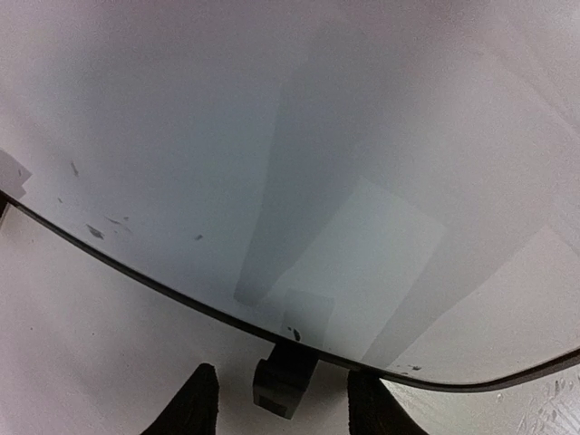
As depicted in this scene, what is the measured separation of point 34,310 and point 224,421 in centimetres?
9.6

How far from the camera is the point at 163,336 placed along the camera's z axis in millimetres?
103

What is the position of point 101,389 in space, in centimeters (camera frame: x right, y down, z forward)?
(-7.3, 6.8, 9.7)

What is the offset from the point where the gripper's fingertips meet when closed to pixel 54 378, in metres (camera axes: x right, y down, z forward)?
(-0.101, 0.017, 0.004)

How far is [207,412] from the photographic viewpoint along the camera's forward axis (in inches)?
2.71

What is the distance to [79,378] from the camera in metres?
0.10

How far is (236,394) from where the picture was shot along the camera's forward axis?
0.317ft

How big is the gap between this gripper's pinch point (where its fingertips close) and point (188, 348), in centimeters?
3.7

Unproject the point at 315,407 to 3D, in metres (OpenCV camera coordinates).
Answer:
(0.011, 0.065, 0.095)

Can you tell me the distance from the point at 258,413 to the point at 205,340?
0.03 meters

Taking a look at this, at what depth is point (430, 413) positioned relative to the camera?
0.301 feet

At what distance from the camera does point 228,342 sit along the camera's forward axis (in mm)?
102

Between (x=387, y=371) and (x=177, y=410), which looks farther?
(x=387, y=371)

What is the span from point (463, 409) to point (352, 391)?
5.0cm

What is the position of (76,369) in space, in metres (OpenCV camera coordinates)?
(-0.085, 0.062, 0.099)

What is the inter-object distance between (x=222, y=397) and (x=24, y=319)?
9.9cm

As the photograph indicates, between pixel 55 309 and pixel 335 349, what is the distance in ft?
0.38

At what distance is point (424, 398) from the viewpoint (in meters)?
0.09

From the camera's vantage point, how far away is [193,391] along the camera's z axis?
7.1 cm

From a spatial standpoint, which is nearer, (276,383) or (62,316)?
(276,383)

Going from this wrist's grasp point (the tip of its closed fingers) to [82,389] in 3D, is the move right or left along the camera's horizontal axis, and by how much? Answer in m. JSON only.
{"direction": "left", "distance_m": 0.085}

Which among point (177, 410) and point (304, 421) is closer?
point (177, 410)

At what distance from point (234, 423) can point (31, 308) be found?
10.3 cm

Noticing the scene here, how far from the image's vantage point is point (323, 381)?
9.7 cm
